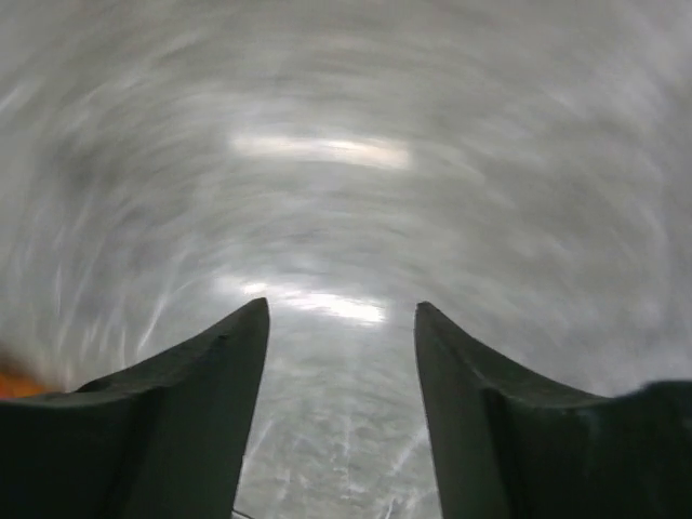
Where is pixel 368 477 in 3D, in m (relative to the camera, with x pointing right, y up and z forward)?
(0.010, -0.151, 0.290)

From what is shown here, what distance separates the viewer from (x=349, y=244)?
27.8 cm

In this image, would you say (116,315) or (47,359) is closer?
(116,315)

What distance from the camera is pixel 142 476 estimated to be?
0.065m

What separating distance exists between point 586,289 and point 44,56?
0.449m

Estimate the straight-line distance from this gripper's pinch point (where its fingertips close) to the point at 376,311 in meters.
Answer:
0.130

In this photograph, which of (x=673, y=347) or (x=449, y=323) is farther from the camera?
(x=673, y=347)

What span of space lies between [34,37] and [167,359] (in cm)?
41.0

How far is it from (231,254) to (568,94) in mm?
237

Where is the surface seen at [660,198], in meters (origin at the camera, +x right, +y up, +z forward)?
(0.158, 0.030, 0.217)

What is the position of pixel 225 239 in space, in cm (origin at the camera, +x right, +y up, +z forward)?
(-9.4, 1.3, 31.1)

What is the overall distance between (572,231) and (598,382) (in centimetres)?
8.5

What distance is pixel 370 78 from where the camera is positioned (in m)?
0.262

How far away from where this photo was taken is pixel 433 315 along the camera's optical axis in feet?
0.413

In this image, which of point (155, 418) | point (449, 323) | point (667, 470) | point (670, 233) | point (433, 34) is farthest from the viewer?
point (433, 34)

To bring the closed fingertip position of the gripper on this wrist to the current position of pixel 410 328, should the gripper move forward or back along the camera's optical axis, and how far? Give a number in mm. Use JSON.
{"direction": "forward", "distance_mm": 120}

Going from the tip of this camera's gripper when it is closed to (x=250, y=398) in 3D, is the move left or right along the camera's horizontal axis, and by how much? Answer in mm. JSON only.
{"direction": "left", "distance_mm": 25}

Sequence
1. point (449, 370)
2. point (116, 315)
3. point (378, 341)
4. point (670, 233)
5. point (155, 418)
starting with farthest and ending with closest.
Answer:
point (116, 315) → point (378, 341) → point (670, 233) → point (449, 370) → point (155, 418)

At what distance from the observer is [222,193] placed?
0.308m

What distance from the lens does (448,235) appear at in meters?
0.256

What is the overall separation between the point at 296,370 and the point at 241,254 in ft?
0.301

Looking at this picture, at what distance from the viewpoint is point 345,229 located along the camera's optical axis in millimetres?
278

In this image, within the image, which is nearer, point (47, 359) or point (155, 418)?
point (155, 418)

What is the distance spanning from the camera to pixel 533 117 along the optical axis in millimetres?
233

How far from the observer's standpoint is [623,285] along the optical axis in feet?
0.743

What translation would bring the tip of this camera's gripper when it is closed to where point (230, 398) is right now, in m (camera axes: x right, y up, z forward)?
(-0.026, -0.017, -0.043)

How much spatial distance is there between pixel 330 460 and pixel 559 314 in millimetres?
184
